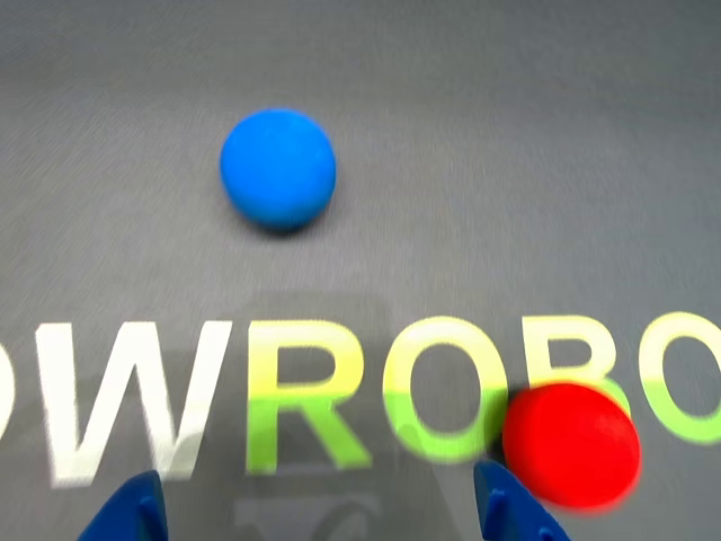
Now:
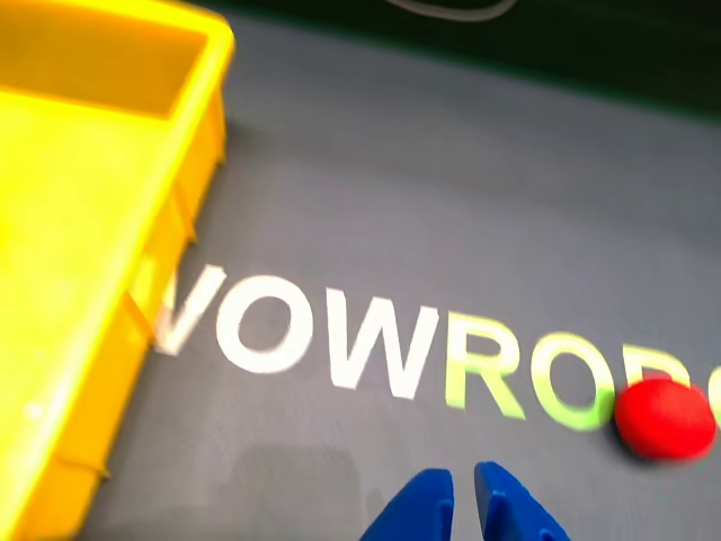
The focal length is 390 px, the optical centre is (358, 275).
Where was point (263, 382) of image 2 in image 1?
out of view
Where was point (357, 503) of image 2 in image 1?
out of view
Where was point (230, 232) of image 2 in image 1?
out of view
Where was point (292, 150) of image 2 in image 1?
out of view
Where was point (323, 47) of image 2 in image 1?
out of view
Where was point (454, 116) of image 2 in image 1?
out of view
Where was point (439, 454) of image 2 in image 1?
out of view
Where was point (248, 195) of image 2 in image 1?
out of view
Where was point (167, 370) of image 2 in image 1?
out of view
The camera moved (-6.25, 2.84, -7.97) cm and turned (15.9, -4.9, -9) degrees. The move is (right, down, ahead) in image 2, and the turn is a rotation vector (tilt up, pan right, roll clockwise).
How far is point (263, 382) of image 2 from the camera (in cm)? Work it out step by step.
Match in image 1: out of view, so can't triangulate
Depth by eye ≈ 16.7 cm
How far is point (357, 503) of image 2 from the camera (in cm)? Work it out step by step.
Match in image 1: out of view, so can't triangulate
Depth by eye ≈ 15.4 cm
